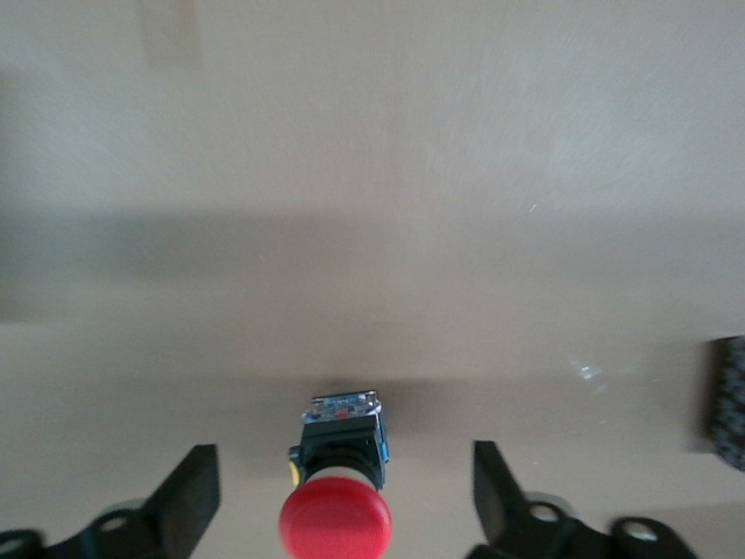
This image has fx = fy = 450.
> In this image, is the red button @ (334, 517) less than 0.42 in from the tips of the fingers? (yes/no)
no
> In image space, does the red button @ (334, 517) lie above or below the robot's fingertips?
below
